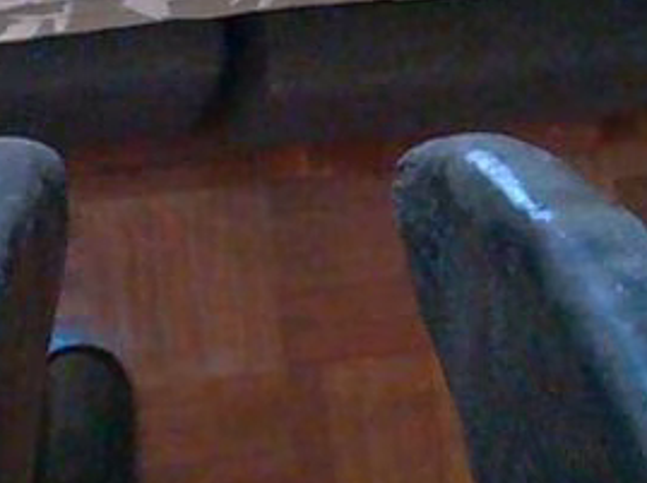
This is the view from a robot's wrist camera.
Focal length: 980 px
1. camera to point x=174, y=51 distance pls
Measured from the camera, point x=174, y=51 is 45.0 cm away.
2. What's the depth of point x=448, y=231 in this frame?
Relative to the camera, point x=448, y=231 sits at a depth of 9.3 cm.
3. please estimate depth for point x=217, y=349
The estimated depth of point x=217, y=349 from the camera is 69.8 cm.
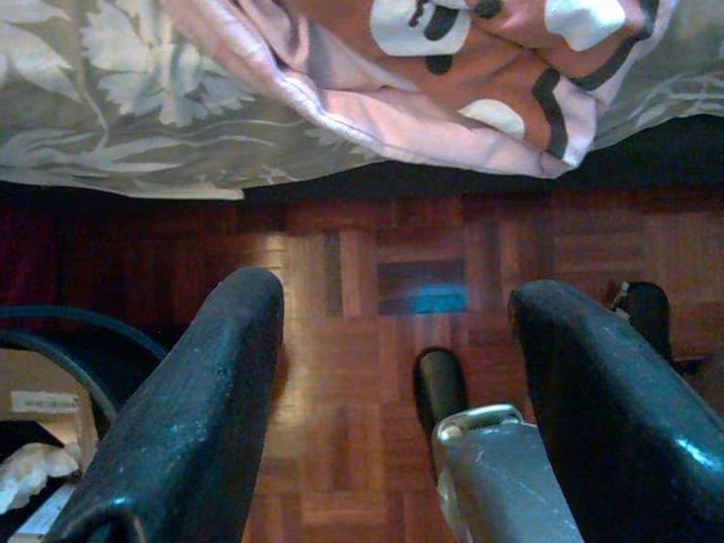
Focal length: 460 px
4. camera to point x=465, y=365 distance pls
Measured from the camera, point x=465, y=365 is 66.6 cm away.
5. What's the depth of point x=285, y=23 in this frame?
Relative to the camera, point x=285, y=23 sits at a depth of 22.2 cm.
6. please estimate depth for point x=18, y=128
The estimated depth of point x=18, y=128 from the camera is 31.2 cm.
